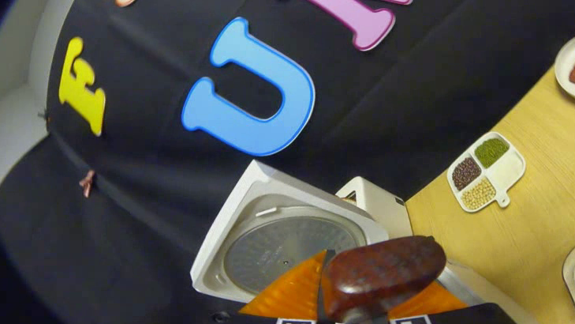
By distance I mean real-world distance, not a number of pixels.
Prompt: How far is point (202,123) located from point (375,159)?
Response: 47.0 cm

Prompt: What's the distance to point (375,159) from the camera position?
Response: 62.4 cm

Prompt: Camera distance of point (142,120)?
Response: 70.3 cm

